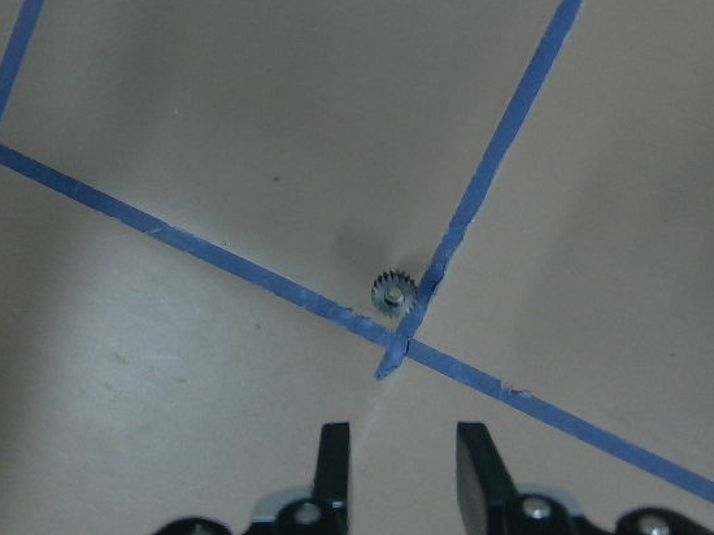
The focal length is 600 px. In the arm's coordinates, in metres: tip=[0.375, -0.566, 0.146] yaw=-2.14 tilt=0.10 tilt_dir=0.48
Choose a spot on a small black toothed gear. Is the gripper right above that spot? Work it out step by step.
Small black toothed gear: at (395, 287)
Spot straight below the gripper: (408, 344)
Error right in the image: about -0.006 m
Error up in the image: about 0.030 m
Image right, in the arm's axes = (cos(yaw), sin(yaw)) = (cos(-2.14), sin(-2.14)) = (-0.539, -0.842)
Image up, in the arm's axes = (-sin(yaw), cos(yaw)) = (0.842, -0.539)
Move = error right * image right + error up * image up = -0.006 * (-0.539, -0.842) + 0.030 * (0.842, -0.539) = (0.028, -0.011) m
New position = tip + move = (0.375, -0.566) + (0.028, -0.011) = (0.403, -0.577) m
Distance to move = sqrt(0.028^2 + (-0.011)^2) = 0.030 m
Lined up (within 0.02 m)? 0.030 >= 0.02, so no
